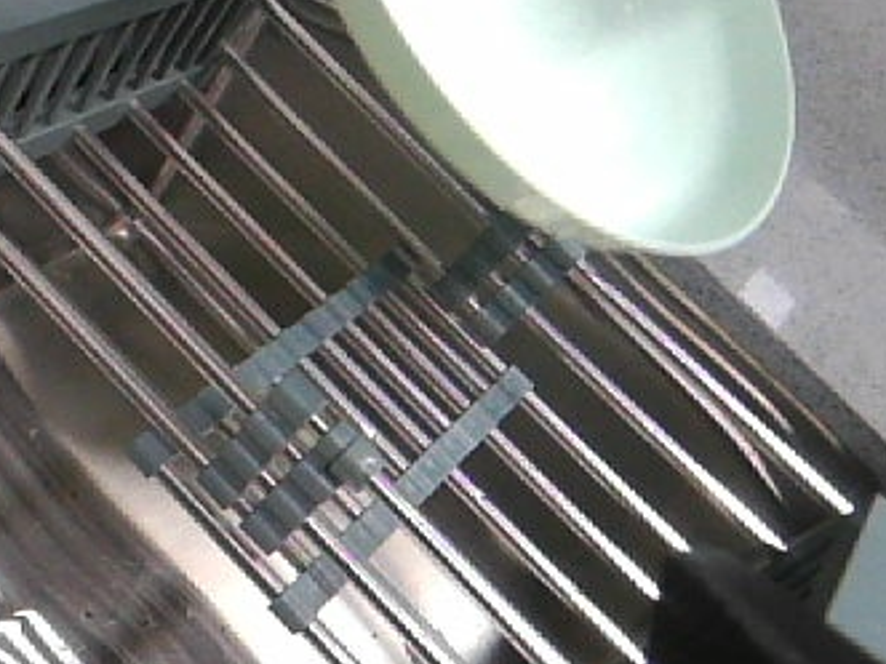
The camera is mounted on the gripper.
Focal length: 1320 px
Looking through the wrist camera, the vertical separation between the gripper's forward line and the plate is 1.0 cm up.
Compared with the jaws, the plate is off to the right.
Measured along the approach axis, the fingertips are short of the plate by 28.1 cm.
